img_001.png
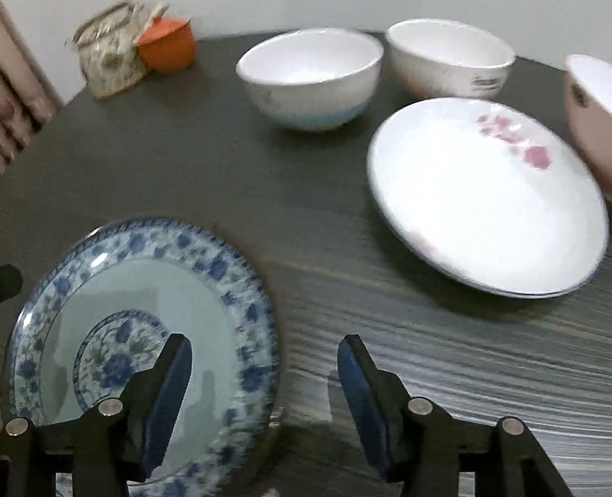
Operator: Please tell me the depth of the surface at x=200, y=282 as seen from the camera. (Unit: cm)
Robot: About 19.3 cm.
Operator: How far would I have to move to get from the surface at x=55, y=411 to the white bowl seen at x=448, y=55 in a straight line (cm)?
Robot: About 44.5 cm.
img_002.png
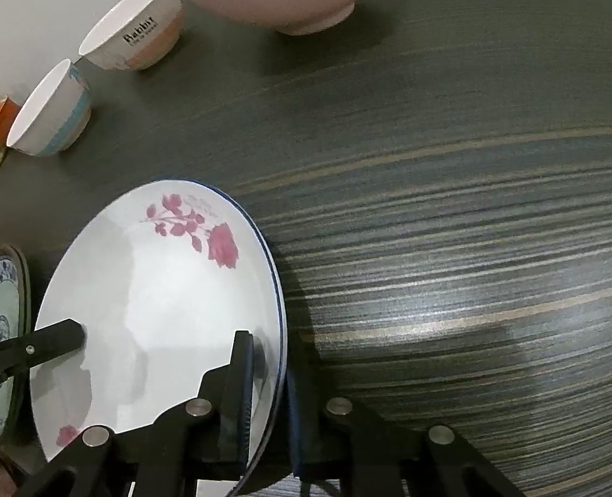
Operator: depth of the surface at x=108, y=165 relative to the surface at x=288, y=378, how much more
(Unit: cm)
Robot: About 13.9 cm.
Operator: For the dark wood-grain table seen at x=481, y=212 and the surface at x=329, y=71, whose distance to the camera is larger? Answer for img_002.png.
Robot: The surface at x=329, y=71.
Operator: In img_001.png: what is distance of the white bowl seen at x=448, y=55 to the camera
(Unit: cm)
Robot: About 27.8 cm.
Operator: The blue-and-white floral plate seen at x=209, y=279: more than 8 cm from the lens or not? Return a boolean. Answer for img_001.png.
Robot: True
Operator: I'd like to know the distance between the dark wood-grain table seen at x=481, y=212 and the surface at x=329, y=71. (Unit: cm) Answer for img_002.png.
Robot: About 12.1 cm.
